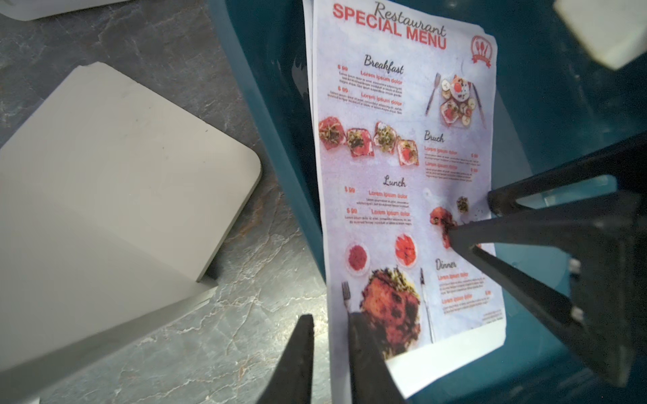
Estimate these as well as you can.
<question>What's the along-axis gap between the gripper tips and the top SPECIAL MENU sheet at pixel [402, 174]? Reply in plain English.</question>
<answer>About 7.7 cm.</answer>
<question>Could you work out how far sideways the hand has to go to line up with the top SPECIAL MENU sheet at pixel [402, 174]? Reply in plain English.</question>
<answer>It's 5.0 cm to the right.</answer>
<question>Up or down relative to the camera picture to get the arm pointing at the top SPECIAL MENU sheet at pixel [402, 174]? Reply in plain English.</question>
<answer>Nudge it up.</answer>
